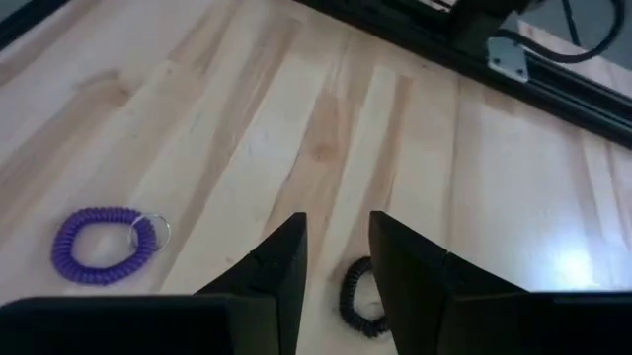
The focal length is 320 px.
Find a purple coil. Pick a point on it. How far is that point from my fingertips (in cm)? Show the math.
Where the fingertips would meet: at (345, 232), depth ≈ 10.9 cm
Purple coil: at (82, 274), depth ≈ 18.4 cm
Forward = object depth - fingertip depth = 18.4 - 10.9 = 7.5 cm
Right of the fingertips ≈ -14.5 cm
Down from the fingertips ≈ 3.8 cm
Total distance = √(forward² + right² + down²) = √(7.5² + (-14.5)² + 3.8²) = 16.8 cm
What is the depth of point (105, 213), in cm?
20.1
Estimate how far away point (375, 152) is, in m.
0.29
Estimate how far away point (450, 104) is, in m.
0.35
